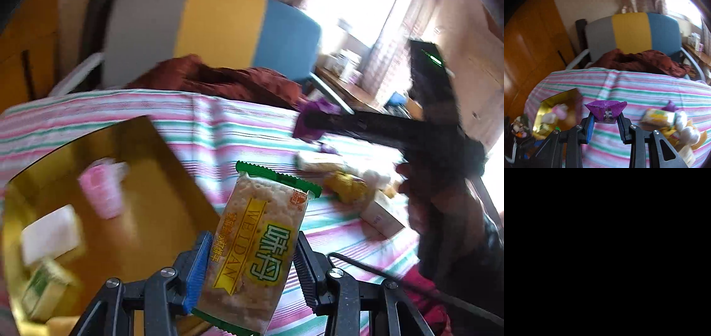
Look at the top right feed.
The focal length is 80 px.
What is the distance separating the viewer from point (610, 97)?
313mm

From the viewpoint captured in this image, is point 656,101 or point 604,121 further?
point 656,101

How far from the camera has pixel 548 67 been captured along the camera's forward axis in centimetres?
88.3

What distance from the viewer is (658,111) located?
19.8cm

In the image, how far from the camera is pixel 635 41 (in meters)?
0.661

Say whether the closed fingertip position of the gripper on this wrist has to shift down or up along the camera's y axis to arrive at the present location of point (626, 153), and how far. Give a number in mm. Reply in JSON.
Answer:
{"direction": "down", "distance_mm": 143}

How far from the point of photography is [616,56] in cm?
51.5

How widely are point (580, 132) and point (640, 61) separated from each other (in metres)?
0.470

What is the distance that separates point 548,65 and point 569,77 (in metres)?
0.704

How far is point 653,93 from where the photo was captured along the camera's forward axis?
272 millimetres

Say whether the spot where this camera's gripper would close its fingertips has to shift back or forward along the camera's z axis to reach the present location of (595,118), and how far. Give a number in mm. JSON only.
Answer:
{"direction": "back", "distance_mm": 24}

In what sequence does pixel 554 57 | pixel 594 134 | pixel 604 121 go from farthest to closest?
1. pixel 554 57
2. pixel 594 134
3. pixel 604 121

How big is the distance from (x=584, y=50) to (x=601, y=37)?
0.283m

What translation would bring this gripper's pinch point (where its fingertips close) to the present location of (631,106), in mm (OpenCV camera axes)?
(88, 22, 134)

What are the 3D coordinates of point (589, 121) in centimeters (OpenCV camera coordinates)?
(-1.8, 3.7, 8.6)

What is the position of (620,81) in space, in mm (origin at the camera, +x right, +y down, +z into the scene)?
(67, -39, 353)

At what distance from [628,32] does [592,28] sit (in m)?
0.429

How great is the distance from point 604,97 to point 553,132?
0.271 m

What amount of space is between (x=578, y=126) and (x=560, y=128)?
0.930 feet

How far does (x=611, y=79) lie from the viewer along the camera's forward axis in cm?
38.8

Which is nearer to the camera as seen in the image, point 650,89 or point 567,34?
point 650,89

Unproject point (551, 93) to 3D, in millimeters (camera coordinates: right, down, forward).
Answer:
(-394, 18, 476)

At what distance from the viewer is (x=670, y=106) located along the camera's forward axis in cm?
19.3

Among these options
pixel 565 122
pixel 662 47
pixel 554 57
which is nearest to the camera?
pixel 565 122

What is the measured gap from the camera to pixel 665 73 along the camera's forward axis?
12.97 inches

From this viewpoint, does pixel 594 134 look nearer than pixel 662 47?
Yes

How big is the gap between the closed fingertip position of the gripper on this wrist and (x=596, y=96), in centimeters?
20.9
